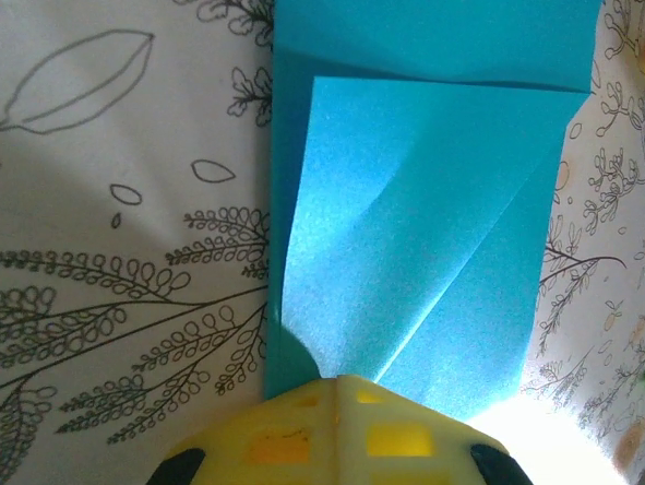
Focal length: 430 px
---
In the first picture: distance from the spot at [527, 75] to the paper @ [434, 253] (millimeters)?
Roughly 50 mm
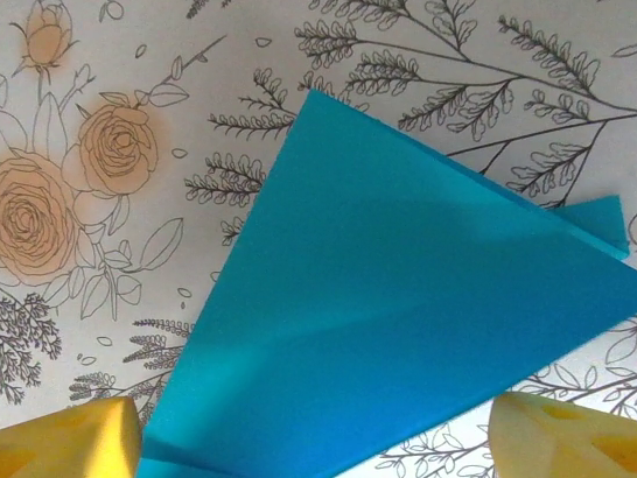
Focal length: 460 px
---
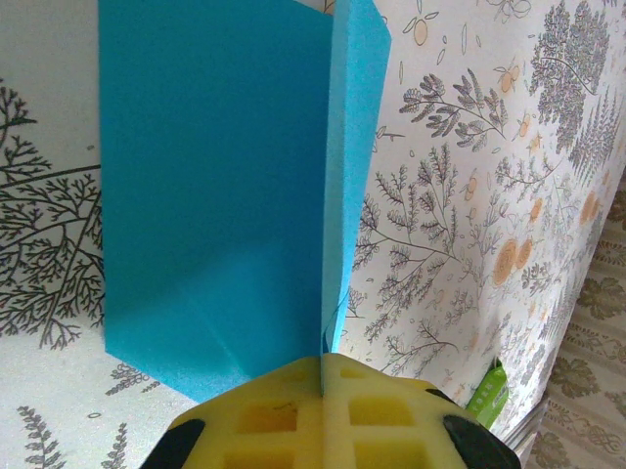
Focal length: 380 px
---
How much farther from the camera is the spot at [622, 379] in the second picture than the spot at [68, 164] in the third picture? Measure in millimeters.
25 mm
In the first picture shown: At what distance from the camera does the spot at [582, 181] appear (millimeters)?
Roughly 135 mm
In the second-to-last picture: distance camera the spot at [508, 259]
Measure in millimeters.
Roughly 98 mm
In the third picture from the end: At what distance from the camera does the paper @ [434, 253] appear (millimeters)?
Roughly 101 mm
